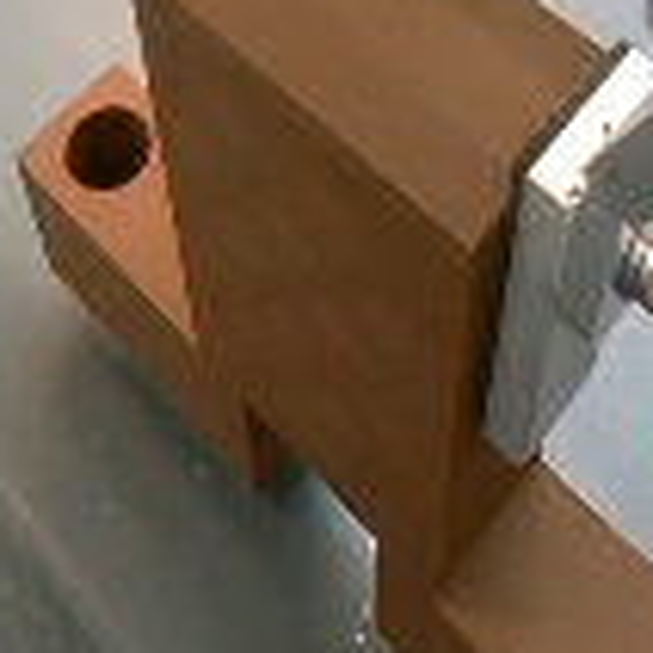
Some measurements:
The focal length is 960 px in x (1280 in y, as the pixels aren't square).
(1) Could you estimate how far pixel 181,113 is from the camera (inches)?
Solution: ~5.7 inches
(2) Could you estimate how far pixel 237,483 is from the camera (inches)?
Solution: ~8.9 inches
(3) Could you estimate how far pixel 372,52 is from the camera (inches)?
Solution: ~4.8 inches
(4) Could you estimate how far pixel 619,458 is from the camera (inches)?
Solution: ~9.0 inches
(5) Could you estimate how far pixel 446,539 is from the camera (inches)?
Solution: ~6.0 inches
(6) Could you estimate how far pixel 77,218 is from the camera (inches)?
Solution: ~8.2 inches
